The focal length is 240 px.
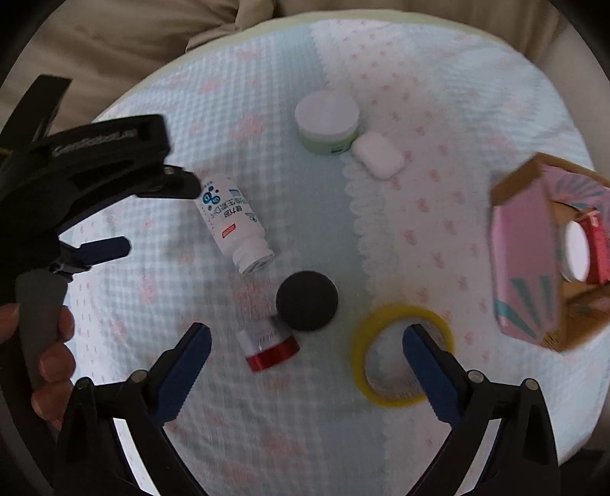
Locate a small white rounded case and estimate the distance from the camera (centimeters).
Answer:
(378, 155), 21.5 centimeters

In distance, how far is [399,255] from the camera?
0.697ft

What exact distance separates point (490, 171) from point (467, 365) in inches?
8.77

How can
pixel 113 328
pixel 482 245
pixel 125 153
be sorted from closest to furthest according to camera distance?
pixel 125 153
pixel 482 245
pixel 113 328

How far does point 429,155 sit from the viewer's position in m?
0.215

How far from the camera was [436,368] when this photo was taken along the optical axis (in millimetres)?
74

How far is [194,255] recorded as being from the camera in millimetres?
250

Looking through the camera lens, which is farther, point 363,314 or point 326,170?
point 326,170

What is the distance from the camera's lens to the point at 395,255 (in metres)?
0.213

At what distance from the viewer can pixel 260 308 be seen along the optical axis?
0.229 meters

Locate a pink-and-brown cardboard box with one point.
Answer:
(526, 267)

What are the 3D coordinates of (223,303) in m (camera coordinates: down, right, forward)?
(0.045, -0.087, 0.237)

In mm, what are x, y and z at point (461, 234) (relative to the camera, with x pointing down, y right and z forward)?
(-27, 163, 201)

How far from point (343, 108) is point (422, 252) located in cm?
16.7

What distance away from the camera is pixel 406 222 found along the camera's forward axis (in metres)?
0.214

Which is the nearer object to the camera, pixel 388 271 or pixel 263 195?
pixel 388 271

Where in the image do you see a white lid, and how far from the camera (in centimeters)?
(328, 122), 20.3 centimeters

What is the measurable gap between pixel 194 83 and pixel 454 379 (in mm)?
501

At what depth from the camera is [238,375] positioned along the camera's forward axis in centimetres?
22.3

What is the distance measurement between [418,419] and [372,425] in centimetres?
5.1
